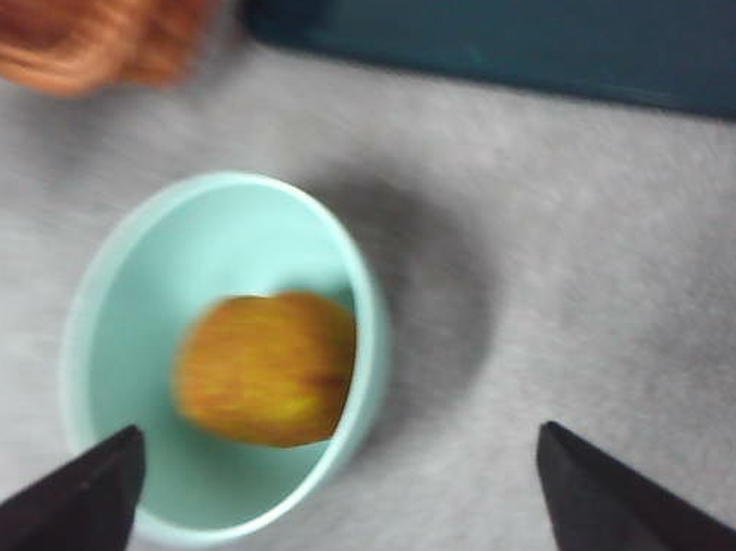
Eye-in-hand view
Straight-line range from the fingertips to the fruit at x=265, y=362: 10.3 centimeters.
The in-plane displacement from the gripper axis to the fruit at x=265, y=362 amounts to 2.5 centimeters left and 3.3 centimeters down.
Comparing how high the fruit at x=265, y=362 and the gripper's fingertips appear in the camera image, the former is higher.
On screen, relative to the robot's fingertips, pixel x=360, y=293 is higher.
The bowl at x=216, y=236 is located 14.8 centimeters from the end effector's fingertips.
